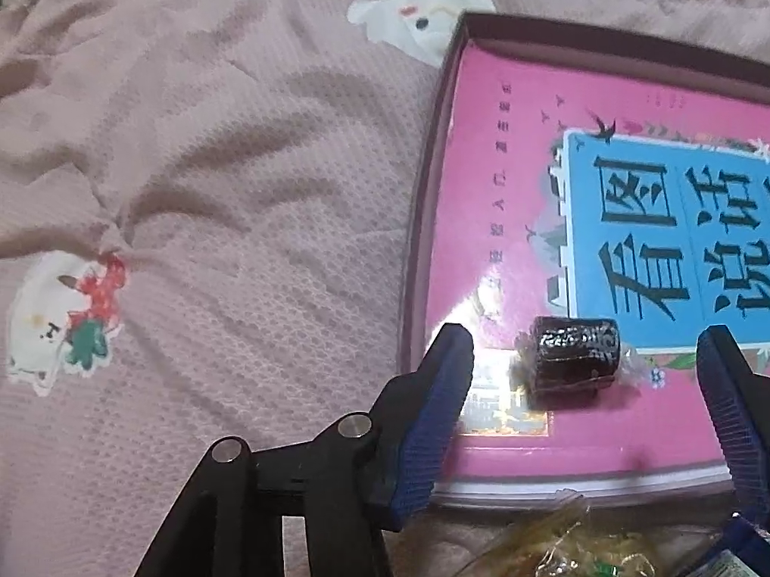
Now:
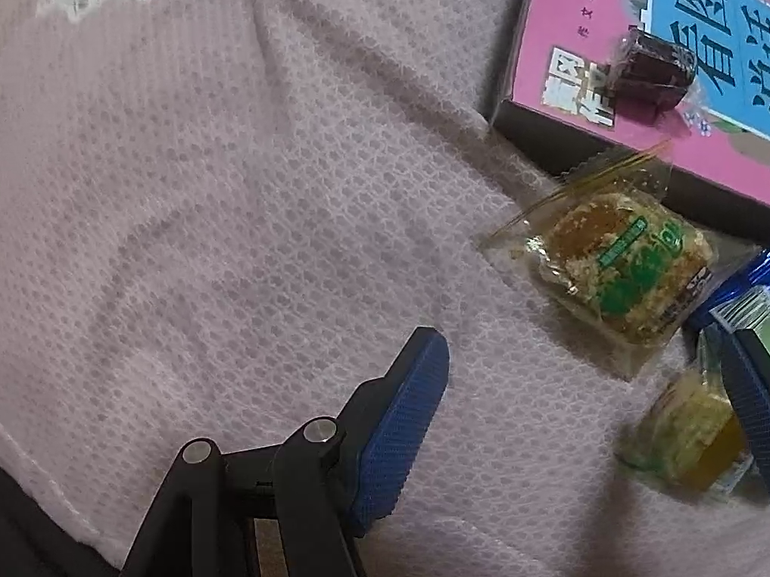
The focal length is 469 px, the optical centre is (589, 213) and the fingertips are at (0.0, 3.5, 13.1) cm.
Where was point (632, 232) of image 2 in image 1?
out of view
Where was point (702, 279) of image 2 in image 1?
out of view
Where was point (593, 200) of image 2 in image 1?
[521, 552]
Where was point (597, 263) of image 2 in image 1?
out of view
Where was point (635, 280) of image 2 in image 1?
out of view
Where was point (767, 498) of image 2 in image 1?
out of view
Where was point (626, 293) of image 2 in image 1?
out of view
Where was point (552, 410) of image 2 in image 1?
out of view
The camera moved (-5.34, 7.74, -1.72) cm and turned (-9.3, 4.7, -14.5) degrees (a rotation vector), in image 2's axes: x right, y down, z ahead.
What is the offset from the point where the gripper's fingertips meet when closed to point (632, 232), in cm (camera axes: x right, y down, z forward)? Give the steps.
Match in image 1: out of view, so can't triangulate
Estimated depth ≈ 13.7 cm
Right of the camera = (x − centre x) × depth / focal length = (632 − 589) × 13.7 / 469 = 1.3 cm
Down from the camera = (y − centre y) × depth / focal length = (232 − 213) × 13.7 / 469 = 0.6 cm
From the fingertips = (right, down, depth) − fingertips = (1.3, 0.6, 13.7) − (0.0, 3.5, 13.1) = (1.3, -2.9, 0.6) cm
Between the fingers? no
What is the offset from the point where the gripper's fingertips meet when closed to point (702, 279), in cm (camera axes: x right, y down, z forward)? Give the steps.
Match in image 1: out of view, so can't triangulate
Estimated depth ≈ 14.2 cm
Right of the camera = (x − centre x) × depth / focal length = (702 − 589) × 14.2 / 469 = 3.4 cm
Down from the camera = (y − centre y) × depth / focal length = (279 − 213) × 14.2 / 469 = 2.0 cm
From the fingertips = (right, down, depth) − fingertips = (3.4, 2.0, 14.2) − (0.0, 3.5, 13.1) = (3.4, -1.5, 1.1) cm
Between the fingers? maybe
